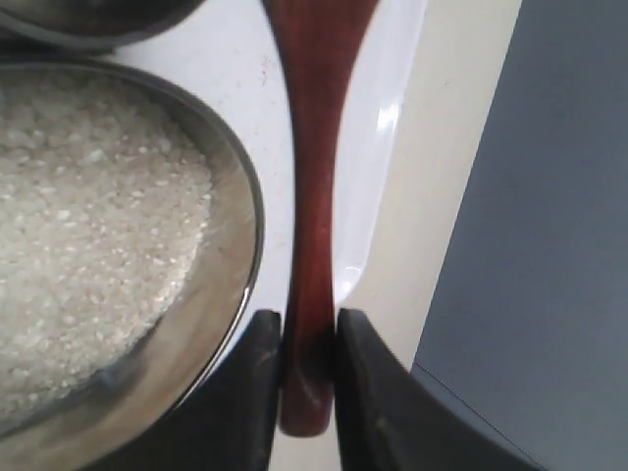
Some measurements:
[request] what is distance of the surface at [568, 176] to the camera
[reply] 66.4 centimeters
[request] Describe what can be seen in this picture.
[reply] Two dark gripper fingers hold a reddish-brown utensil beside a round metallic-looking bowl of pale, grainy food, with a white tray-like surface on a beige tabletop.
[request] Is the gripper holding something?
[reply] Yes, it is.
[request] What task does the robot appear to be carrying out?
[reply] It seems to be handling a utensil near a bowl of food, perhaps to scoop or stir.
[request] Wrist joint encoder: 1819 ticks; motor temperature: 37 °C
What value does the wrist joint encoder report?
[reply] 1819 ticks
